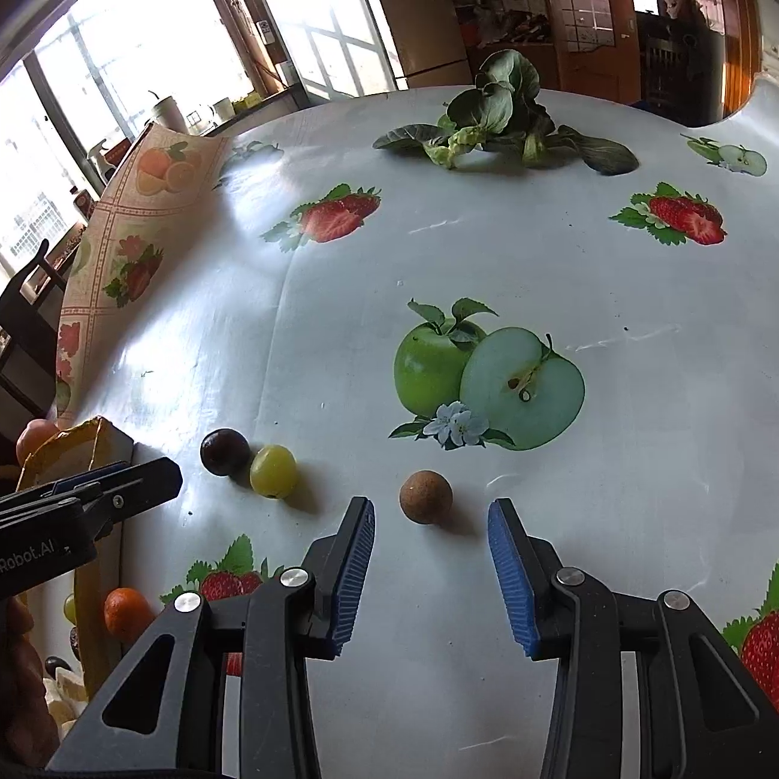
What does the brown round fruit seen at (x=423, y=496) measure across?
20 mm

